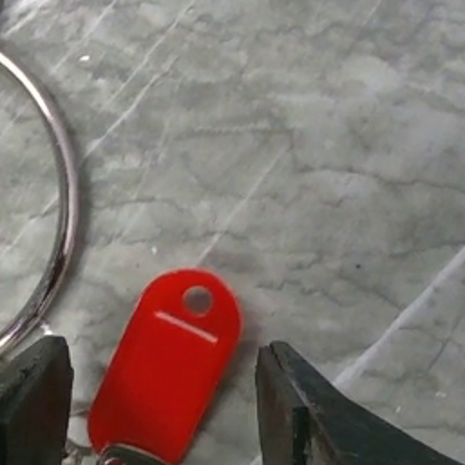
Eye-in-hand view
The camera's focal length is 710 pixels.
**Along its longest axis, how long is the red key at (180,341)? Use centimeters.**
Looks like 4.1 cm.

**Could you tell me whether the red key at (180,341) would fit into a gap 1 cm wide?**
no

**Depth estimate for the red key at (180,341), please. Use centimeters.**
It's 14.9 cm away.

